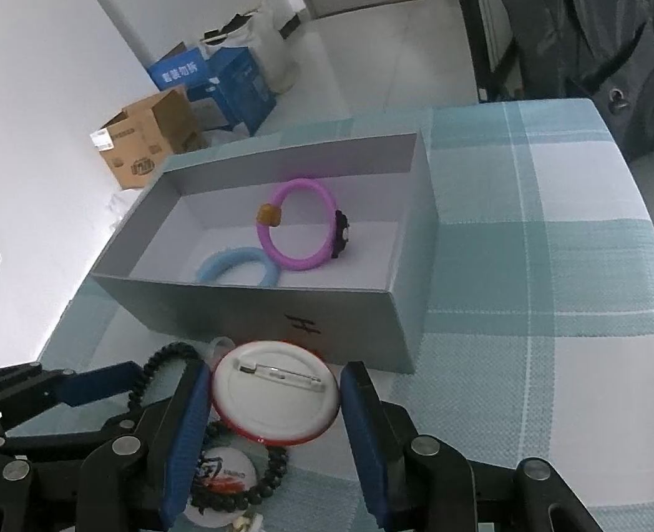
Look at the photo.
Give me the difference in range between the surface at (175, 176) and the surface at (608, 248), the first being farther. Report lengths in millimetres.
86 millimetres.

In this image, which is closer: the surface at (464, 108) or the surface at (324, 461)?
The surface at (324, 461).

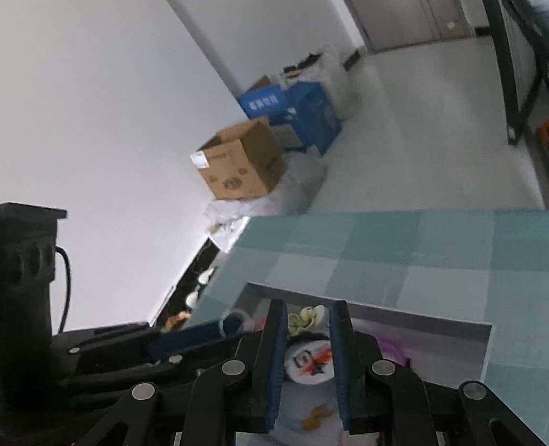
Give me the difference in range between the surface at (259, 33) and the surface at (164, 290), the first being farther. Report lengths in millimetres.
284 millimetres.

In this image, which is closer: the surface at (373, 256) or the surface at (510, 262)?
The surface at (510, 262).

